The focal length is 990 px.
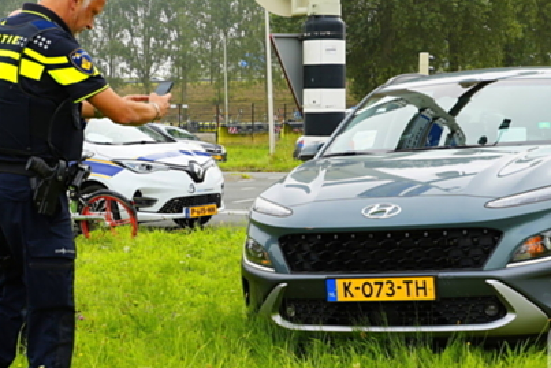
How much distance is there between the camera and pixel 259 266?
16.6 feet

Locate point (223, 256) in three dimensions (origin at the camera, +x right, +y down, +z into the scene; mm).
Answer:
(-475, 663, 9076)

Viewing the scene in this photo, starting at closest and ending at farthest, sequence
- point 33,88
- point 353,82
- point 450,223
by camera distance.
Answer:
point 33,88, point 450,223, point 353,82

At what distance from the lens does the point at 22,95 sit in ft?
12.8

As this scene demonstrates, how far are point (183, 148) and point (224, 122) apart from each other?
42.7m

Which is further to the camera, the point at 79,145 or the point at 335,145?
the point at 335,145

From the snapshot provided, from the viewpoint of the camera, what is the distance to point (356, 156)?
599 centimetres

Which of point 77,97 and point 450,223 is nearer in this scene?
point 77,97

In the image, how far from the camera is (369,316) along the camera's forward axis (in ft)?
15.6

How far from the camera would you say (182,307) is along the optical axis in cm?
659

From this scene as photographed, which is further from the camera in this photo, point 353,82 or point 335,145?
point 353,82

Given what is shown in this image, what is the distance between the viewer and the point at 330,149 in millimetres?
6291

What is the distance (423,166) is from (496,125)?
839mm

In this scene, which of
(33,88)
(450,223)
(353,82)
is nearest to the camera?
(33,88)

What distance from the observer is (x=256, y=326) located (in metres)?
5.25

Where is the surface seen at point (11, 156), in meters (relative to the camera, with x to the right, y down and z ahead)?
(-1.05, -0.11, 3.92)

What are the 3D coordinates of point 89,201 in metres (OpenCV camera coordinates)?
(-2.02, 0.19, 10.76)

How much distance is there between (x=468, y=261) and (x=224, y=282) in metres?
3.25

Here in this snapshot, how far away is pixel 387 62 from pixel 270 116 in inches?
229

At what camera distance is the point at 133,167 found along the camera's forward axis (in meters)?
11.4

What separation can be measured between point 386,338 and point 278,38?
3.28 meters

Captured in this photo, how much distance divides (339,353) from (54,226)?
1625mm

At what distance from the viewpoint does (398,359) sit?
4614 millimetres
